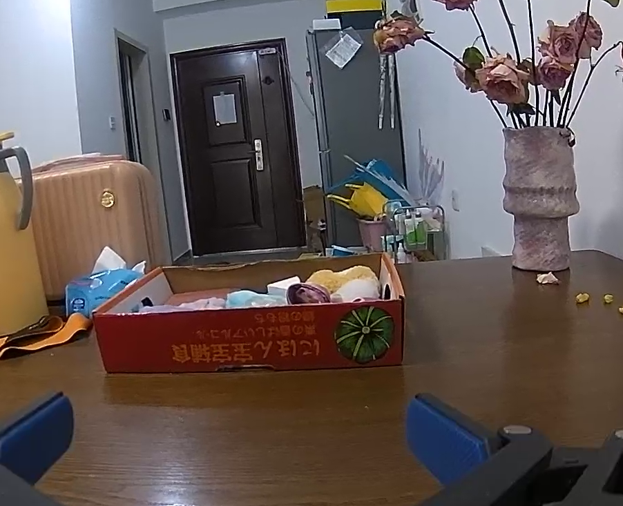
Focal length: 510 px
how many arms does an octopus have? an octopus has eight arms.
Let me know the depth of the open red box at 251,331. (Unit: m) 0.50 m
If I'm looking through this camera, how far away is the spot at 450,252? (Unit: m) 2.30 m
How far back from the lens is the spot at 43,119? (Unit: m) 2.77 m
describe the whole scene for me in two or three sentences it's an indoor room seen from across a shiny brown table, which holds a shallow red box, a blue tissue pack, a yellow jug-like container and a textured vase of pink flowers. behind the table there's a peach-colored suitcase on the left and a dark front door with a paper stuck on it. a tall gray fridge-like cabinet and some colorful household items sit against the back wall.
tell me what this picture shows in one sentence a gripper's two blue-tipped fingers are over a brown wooden table with an open red box of soft-looking items and a vase of pink flowers on it.
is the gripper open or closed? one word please open
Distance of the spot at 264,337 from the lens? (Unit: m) 0.50 m
